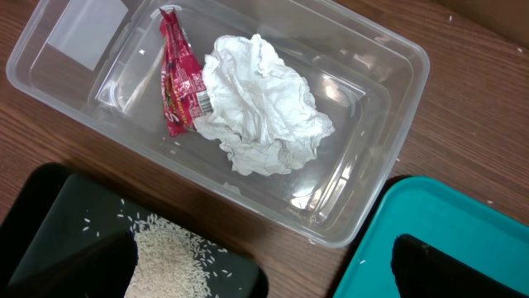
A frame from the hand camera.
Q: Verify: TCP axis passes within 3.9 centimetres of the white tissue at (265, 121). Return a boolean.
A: true
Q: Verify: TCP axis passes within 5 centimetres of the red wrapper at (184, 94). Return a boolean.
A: false
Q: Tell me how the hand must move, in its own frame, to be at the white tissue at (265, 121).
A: Shift 1 millimetre to the right, 27 millimetres down and 201 millimetres forward.
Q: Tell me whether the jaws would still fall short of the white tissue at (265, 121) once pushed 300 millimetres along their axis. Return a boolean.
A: false
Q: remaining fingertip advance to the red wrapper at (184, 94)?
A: Something like 223 millimetres.
